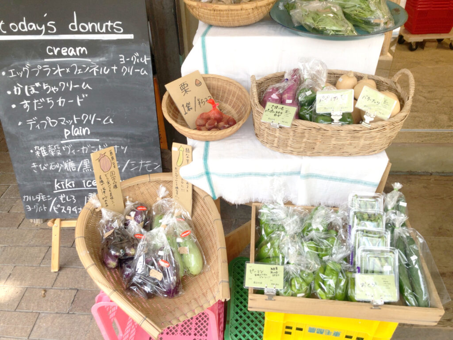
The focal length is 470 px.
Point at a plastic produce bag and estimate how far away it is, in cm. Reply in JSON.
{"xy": [411, 267], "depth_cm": 118.2}
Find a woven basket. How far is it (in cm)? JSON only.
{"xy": [332, 133], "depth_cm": 123.2}
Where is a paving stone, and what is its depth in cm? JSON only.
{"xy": [47, 300], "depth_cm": 165.5}
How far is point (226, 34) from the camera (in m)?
1.456
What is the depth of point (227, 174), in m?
1.358
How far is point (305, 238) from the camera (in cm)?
125.6
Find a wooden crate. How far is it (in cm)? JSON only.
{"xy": [344, 306], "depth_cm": 110.2}
